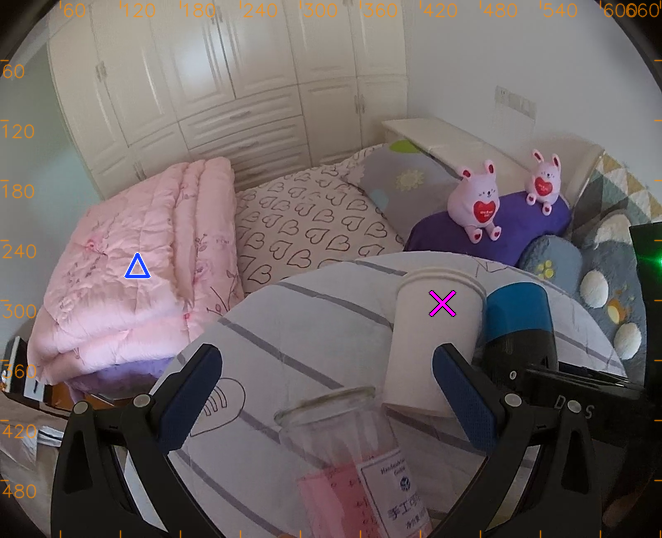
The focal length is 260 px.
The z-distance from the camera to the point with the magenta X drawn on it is 148 mm.
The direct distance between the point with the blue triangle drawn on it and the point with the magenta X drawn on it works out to 736 mm.
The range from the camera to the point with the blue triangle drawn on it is 572 mm.
